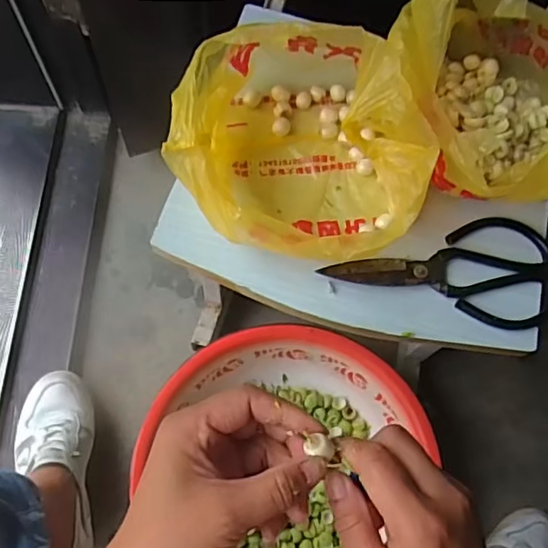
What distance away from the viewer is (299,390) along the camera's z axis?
2.597ft

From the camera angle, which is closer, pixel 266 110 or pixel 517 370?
pixel 266 110

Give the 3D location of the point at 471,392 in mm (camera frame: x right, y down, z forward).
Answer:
(298, 179, 852)

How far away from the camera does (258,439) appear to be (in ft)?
1.04

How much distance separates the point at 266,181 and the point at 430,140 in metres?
0.15

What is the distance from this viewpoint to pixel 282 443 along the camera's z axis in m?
0.32

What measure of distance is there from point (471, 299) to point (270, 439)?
24.5cm

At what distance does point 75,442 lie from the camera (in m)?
0.69

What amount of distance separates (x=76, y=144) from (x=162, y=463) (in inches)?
29.61

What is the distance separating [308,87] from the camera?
0.54 meters

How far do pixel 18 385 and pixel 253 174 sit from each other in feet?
1.57

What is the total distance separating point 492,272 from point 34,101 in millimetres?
773

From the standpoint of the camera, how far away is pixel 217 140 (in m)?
0.49

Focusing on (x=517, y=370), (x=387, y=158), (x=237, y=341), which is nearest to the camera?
(x=387, y=158)

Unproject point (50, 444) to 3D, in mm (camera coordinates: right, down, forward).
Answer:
(-267, 204, 676)

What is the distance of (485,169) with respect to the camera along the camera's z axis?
496 millimetres

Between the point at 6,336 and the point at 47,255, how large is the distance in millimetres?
131

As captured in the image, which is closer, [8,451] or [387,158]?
[387,158]

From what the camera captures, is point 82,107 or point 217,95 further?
point 82,107

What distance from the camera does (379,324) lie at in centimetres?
47.3

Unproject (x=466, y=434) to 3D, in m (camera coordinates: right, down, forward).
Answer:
(0.288, 0.239, 0.844)

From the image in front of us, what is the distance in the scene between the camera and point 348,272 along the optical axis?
47.5 cm

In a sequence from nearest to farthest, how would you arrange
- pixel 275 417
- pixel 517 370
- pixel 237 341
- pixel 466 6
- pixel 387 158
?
pixel 275 417 < pixel 387 158 < pixel 466 6 < pixel 237 341 < pixel 517 370
